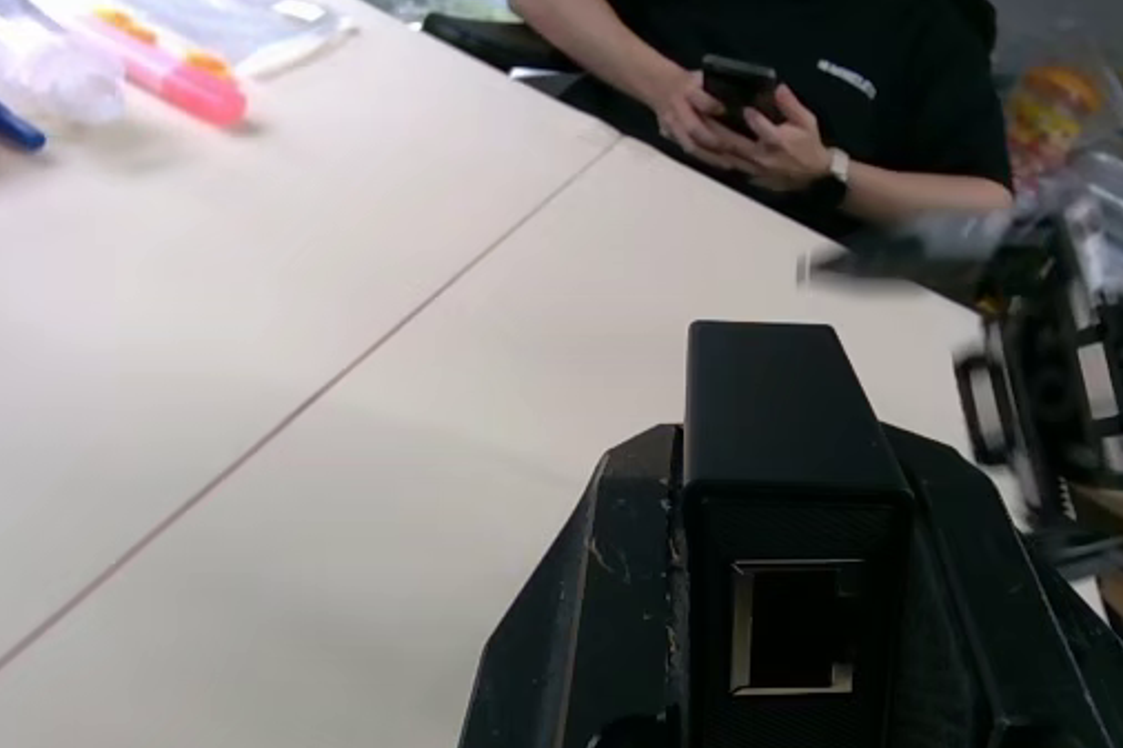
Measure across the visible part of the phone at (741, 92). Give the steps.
Physical size ≈ 7.1 cm
Edges: (738, 61), (747, 136)
Size in the image = √((747 - 738)² + (136 - 61)²) = 76 px
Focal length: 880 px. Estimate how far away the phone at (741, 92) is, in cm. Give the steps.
Depth = focal length × physical size / size in the image = 880 × 7.1 / 76 = 82.2 cm
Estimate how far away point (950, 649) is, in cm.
6.1
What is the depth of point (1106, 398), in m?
0.20
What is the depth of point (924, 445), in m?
0.08
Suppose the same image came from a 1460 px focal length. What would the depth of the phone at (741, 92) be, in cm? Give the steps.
Depth = focal length × physical size / size in the image = 1460 × 7.1 / 76 = 136.4 cm
